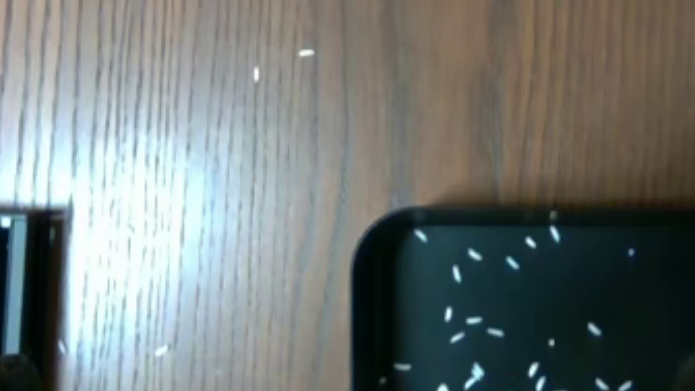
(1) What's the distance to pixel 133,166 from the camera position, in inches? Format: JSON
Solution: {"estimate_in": 11.9}
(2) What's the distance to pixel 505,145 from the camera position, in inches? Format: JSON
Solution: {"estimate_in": 11.5}
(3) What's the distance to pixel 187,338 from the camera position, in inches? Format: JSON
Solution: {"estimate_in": 11.9}
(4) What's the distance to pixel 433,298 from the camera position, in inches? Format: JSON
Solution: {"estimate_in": 11.5}
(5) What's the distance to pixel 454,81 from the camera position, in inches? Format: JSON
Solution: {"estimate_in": 11.5}
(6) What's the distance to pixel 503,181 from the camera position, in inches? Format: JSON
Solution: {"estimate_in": 11.5}
